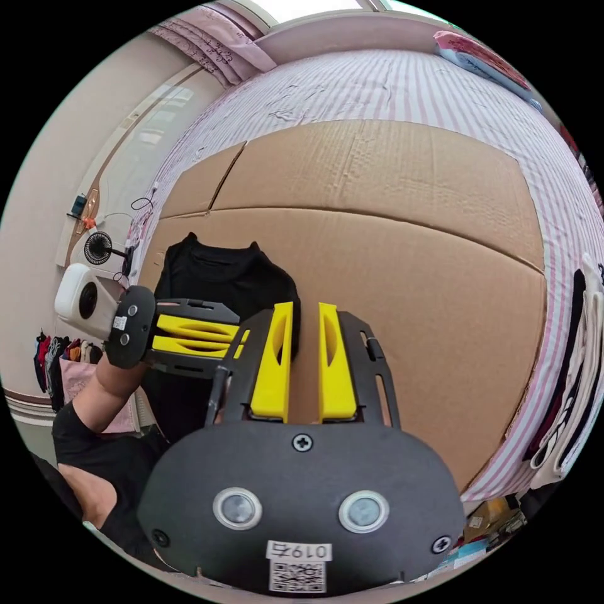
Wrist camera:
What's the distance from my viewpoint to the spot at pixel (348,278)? 0.253 metres
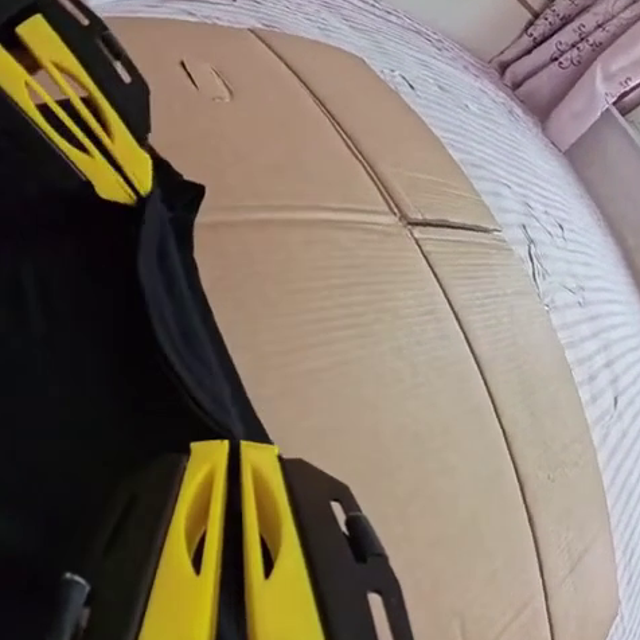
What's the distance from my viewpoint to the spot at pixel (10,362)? 0.198 metres
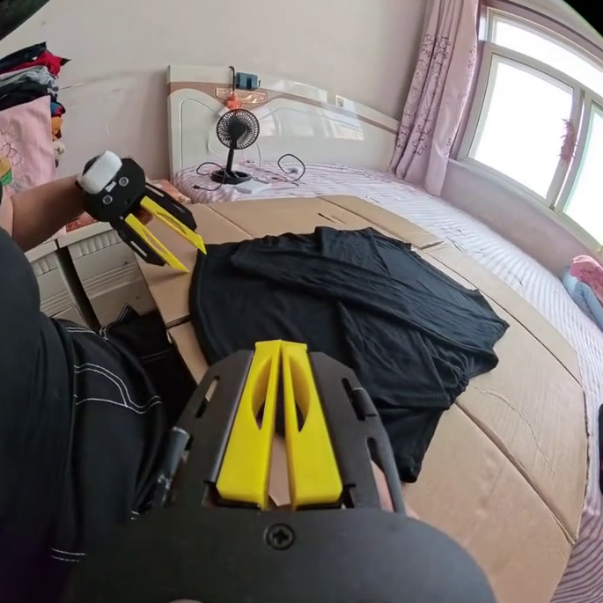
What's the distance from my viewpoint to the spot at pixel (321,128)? 1.865 metres
